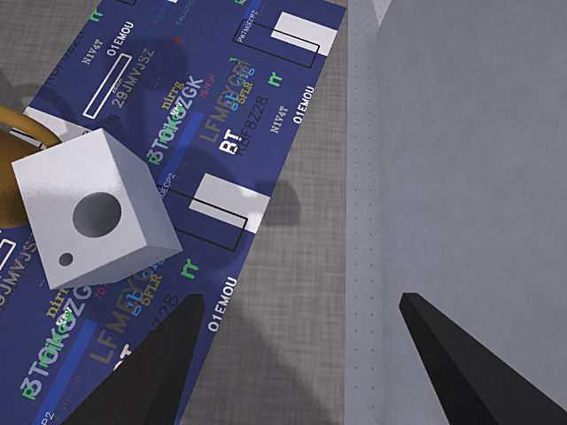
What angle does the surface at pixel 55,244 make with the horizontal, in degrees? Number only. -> 0
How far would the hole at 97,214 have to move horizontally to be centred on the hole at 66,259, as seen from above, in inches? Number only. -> 1.2
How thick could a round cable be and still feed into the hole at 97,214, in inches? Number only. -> 1.1
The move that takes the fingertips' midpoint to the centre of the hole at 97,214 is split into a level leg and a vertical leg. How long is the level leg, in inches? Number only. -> 5.0
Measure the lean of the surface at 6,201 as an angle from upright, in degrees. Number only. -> 0
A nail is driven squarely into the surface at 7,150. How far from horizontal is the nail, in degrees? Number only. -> 0
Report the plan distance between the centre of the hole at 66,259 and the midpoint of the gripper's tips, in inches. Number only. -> 5.3
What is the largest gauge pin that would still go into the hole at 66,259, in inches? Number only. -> 0.3
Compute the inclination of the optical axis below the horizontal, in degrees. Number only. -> 78
